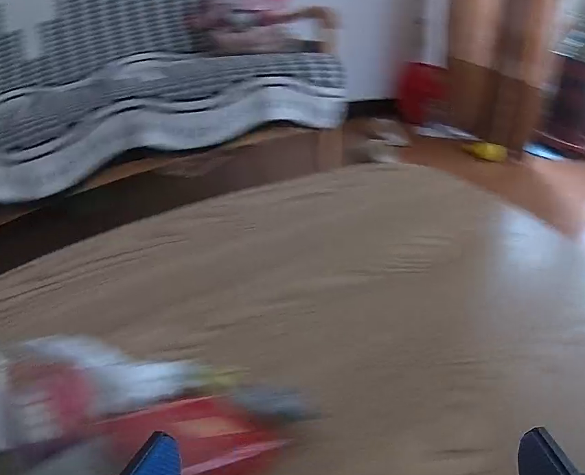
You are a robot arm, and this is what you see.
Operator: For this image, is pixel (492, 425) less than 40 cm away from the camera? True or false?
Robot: True.
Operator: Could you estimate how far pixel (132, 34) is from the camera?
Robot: 134.3 cm.
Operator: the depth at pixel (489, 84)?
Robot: 193.2 cm.
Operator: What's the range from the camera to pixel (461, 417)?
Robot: 24.9 cm.
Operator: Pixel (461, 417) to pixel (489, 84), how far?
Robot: 212.0 cm.
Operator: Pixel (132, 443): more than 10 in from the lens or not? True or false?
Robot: False.
